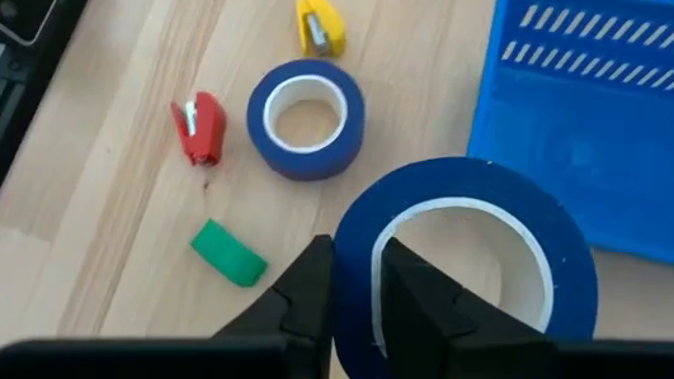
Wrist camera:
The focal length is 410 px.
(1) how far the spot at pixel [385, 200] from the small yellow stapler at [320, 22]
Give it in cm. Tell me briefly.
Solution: About 16.3 cm.
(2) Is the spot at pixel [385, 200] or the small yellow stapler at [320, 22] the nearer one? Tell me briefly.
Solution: The spot at pixel [385, 200] is the nearer one.
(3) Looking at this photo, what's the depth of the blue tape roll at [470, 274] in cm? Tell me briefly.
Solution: The blue tape roll at [470, 274] sits about 21.2 cm away.
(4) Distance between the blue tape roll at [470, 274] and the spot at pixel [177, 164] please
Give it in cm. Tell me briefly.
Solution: 17.0 cm or so.
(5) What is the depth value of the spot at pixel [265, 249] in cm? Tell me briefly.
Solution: 21.9 cm or so.
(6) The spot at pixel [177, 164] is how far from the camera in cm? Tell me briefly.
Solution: Close to 23.2 cm.
